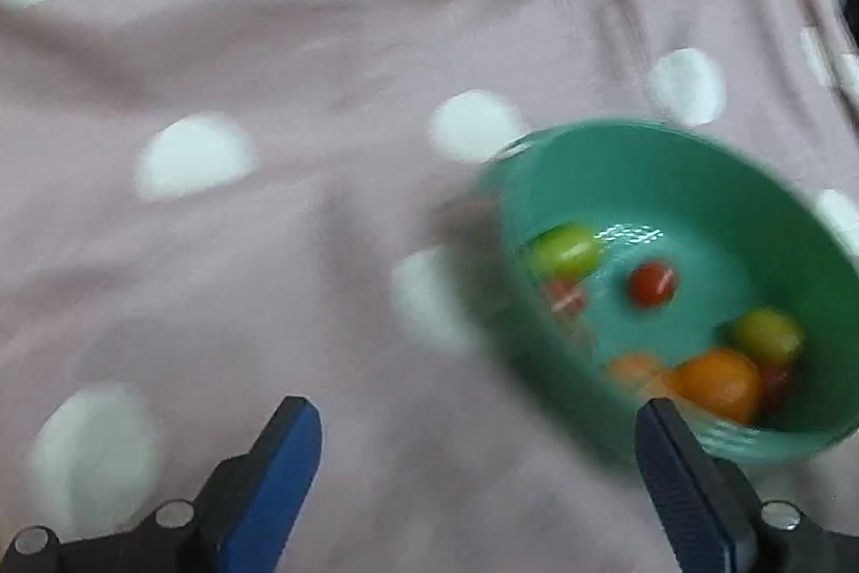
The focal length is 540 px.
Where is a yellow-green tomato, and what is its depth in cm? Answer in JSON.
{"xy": [568, 250], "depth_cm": 28.6}
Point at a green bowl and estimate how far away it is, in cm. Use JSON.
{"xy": [657, 190], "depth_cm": 32.1}
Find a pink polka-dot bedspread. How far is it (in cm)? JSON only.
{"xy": [146, 55], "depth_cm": 24.8}
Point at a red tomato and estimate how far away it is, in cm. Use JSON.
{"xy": [651, 285], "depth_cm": 29.6}
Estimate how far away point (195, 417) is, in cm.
21.2
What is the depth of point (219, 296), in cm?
25.1
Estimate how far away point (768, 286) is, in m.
0.311
